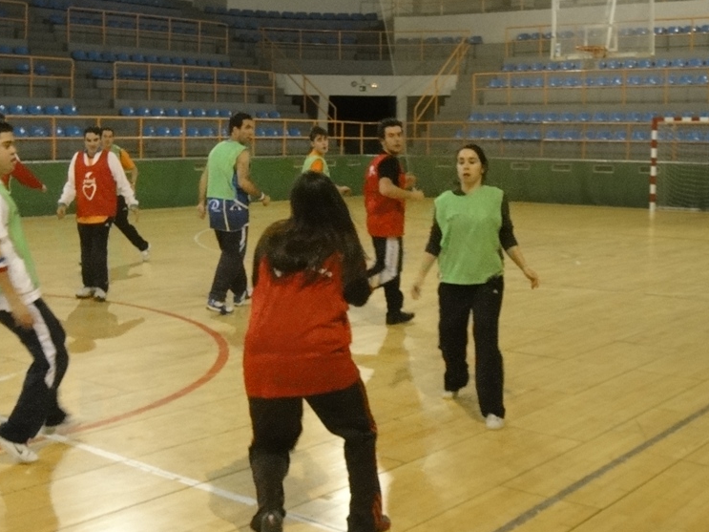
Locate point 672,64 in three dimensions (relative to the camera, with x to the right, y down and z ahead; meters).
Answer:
(7.91, -5.02, 25.99)

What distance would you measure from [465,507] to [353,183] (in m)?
21.9

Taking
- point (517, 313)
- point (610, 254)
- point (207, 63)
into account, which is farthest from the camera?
point (207, 63)

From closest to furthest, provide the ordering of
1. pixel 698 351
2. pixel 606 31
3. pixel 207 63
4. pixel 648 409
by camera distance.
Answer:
1. pixel 648 409
2. pixel 698 351
3. pixel 606 31
4. pixel 207 63

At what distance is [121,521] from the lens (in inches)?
183

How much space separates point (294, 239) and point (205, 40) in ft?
88.2

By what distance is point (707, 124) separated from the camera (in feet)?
75.9

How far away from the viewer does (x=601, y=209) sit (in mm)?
22616

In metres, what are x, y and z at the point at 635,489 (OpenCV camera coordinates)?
(1.36, 1.09, 5.11)

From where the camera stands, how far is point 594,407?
663 cm

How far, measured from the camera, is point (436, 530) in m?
4.58

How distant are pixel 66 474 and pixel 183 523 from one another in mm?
962

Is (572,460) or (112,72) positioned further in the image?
(112,72)

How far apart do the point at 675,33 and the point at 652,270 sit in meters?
15.9

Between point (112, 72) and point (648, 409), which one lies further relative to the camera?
point (112, 72)

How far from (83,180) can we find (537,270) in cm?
575

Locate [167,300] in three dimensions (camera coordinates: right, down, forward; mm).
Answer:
(-1909, 351, 10531)

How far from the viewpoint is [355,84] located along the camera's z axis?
2988cm

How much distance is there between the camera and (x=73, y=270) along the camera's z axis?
12417mm

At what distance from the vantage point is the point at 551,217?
20.6 m

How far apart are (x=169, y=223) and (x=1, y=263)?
1370cm

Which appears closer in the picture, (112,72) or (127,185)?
(127,185)

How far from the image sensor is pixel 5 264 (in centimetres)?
510
